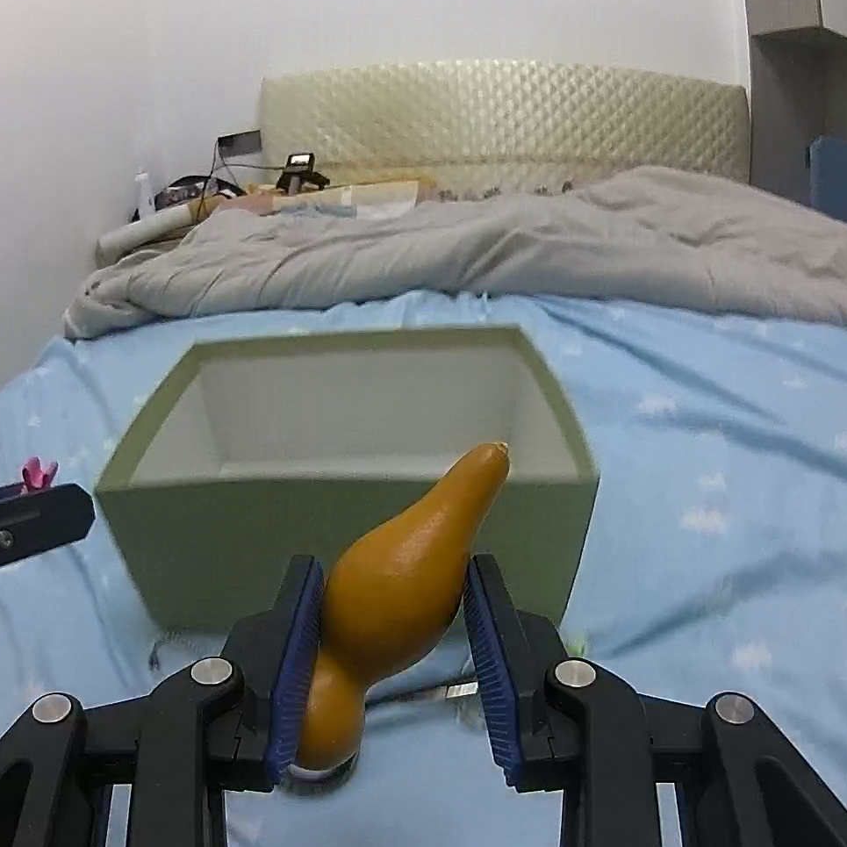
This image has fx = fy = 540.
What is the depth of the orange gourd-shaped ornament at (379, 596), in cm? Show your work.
True size ≈ 2.6 cm
Opposite edges: (334, 564), (440, 639)
Size in the image = √((440 − 334)² + (639 − 564)²) = 130 px
Depth = focal length × true size / size in the image = 540 × 2.6 / 130 = 10.8 cm
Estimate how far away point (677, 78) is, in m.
1.343
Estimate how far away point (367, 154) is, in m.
1.618
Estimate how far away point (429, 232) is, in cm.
76.6
